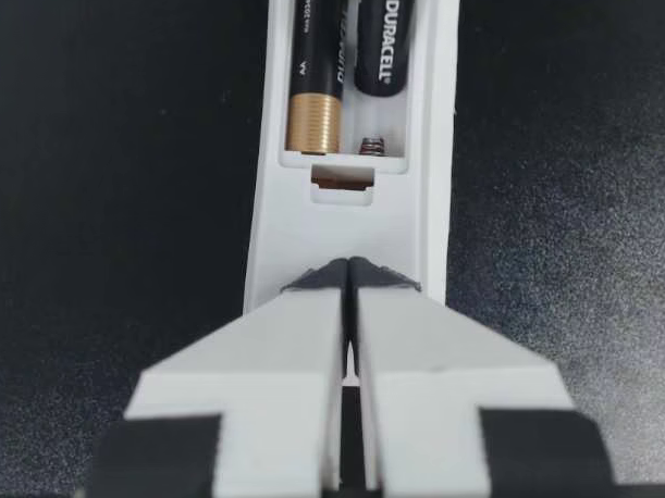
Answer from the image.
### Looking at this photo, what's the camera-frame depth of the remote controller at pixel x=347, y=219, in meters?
Roughly 0.176 m.

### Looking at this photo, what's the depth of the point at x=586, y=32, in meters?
Roughly 0.203 m.

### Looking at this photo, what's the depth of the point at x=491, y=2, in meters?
Roughly 0.205 m.

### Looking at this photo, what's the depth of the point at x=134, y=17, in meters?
Roughly 0.206 m.

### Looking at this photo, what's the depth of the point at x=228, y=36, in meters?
Roughly 0.205 m.

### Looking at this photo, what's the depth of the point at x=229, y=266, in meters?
Roughly 0.200 m.

